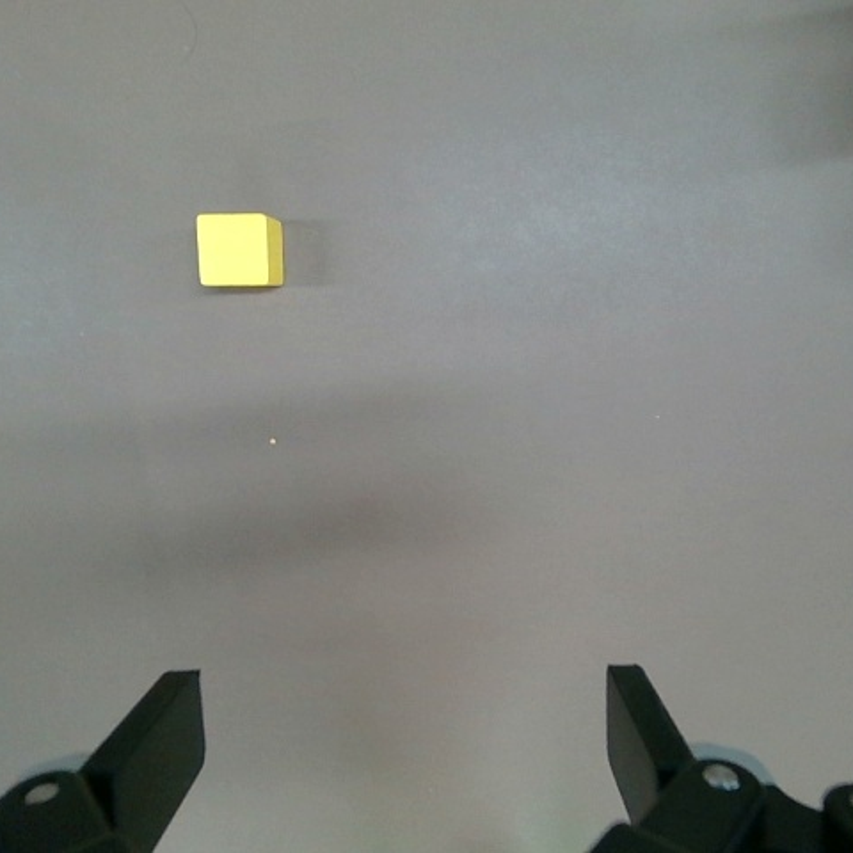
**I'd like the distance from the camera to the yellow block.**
About 48.3 centimeters.

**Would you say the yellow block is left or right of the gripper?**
Pretty sure it's left.

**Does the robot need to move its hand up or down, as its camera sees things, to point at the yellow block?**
Up from the camera's view.

